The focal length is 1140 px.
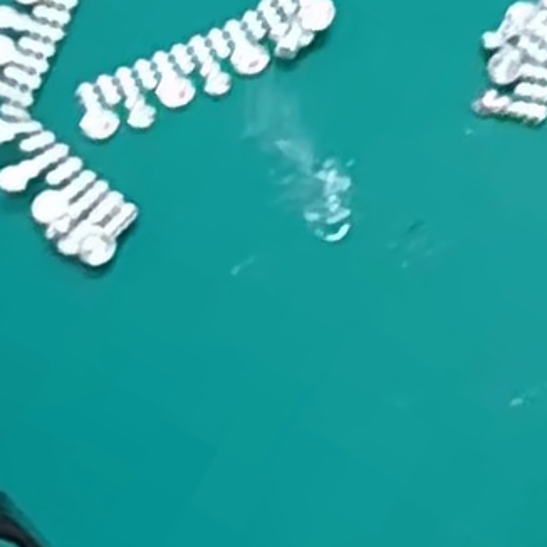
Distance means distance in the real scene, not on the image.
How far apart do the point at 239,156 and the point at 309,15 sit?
0.158ft

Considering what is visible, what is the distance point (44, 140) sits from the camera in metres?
0.339

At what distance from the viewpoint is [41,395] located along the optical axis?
0.314 m

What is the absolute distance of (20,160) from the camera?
33.4cm

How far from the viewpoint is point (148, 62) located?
0.348 meters

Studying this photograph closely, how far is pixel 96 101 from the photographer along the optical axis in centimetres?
34.5

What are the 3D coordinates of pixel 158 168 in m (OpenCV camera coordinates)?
(-0.033, -0.030, 0.336)

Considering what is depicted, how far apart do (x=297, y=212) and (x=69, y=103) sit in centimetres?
7.5

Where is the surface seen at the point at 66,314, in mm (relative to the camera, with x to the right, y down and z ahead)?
(-56, 11, 322)

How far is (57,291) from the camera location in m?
0.324

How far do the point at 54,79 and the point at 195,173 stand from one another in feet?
0.172

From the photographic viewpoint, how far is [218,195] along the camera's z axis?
331mm

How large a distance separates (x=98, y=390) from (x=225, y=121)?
86mm

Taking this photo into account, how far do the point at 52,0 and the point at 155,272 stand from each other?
9.5 centimetres

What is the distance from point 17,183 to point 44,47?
0.153 feet

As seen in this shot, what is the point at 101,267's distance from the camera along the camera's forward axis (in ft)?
1.068

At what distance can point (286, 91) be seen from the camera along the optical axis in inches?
13.40

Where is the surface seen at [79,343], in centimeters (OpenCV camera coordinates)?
(-5.2, 1.9, 31.8)
